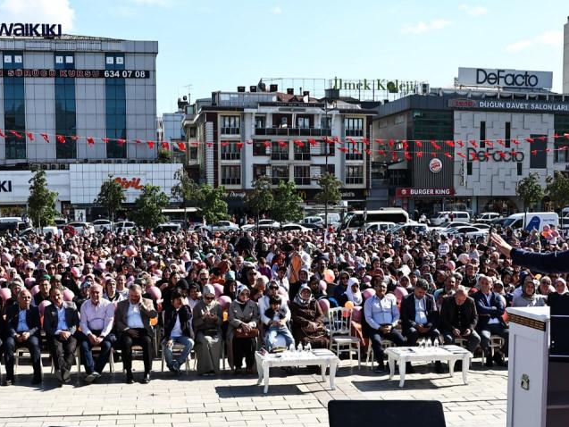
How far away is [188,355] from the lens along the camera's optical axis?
10636 millimetres

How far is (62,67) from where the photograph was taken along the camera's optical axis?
233 ft

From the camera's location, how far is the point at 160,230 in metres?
46.7

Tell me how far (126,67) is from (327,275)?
61361 millimetres

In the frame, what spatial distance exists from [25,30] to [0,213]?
18.9m

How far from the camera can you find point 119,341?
1049cm

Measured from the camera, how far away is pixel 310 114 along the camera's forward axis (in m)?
72.3

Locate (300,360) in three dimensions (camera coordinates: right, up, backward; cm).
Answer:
(21, -195, -955)

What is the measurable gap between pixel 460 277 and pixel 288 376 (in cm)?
472

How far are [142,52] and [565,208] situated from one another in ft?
136

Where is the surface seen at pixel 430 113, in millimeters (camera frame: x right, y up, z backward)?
(14389, 9881, -73799)

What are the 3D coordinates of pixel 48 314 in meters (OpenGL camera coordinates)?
(-3.41, -1.46, -10.33)

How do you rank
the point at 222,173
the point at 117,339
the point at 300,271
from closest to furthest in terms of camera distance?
the point at 117,339 < the point at 300,271 < the point at 222,173

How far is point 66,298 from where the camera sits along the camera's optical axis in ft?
37.4

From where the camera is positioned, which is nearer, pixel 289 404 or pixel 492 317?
pixel 289 404

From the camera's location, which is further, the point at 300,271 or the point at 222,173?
the point at 222,173

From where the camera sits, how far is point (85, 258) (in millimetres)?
21058

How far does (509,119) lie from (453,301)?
67637 millimetres

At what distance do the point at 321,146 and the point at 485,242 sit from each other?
43.7 m

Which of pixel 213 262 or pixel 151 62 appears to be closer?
pixel 213 262

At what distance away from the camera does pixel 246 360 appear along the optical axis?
1084 cm

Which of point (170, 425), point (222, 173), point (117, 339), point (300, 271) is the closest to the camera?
point (170, 425)

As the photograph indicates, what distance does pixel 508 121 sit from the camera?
75363mm
